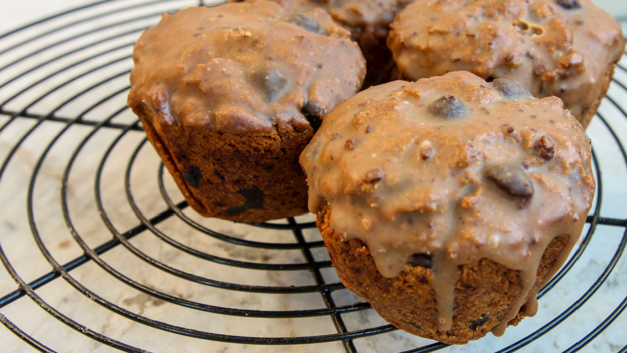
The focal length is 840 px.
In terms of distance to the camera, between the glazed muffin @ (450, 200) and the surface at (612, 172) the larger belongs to the surface at (612, 172).
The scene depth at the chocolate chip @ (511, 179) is 8.3 inches.
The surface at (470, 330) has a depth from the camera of 9.3 inches.
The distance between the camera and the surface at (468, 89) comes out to 9.5 inches.
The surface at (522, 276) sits 8.6 inches from the camera.
